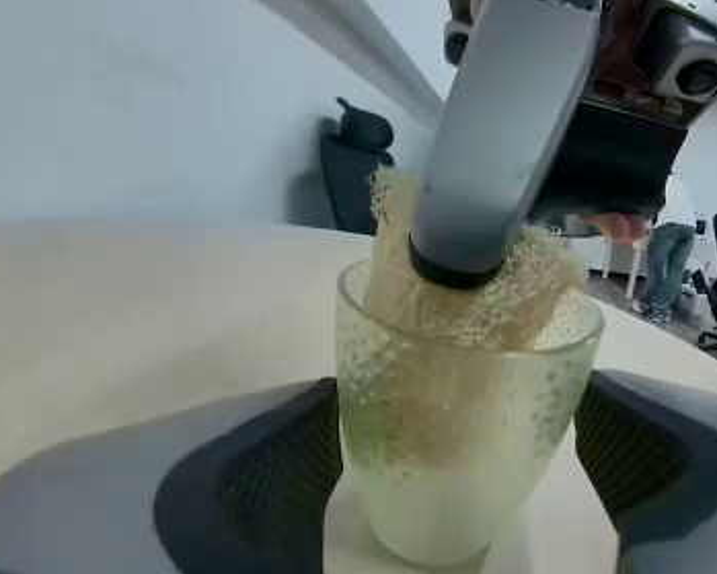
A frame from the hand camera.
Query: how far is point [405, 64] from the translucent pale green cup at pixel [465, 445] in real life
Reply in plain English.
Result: The Euclidean distance from the translucent pale green cup at pixel [465, 445] to point [405, 64] measures 1603 mm.
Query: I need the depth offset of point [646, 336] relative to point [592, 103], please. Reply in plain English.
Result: In this image, point [646, 336] is behind point [592, 103] by roughly 166 mm.
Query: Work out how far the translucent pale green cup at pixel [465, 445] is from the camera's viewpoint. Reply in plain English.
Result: Seen from the camera, the translucent pale green cup at pixel [465, 445] lies at a depth of 67 mm.
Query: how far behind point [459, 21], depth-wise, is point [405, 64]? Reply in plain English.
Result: With point [459, 21] set to zero depth, point [405, 64] sits at 1133 mm.
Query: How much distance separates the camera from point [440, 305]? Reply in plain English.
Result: The scene depth at point [440, 305] is 74 mm.
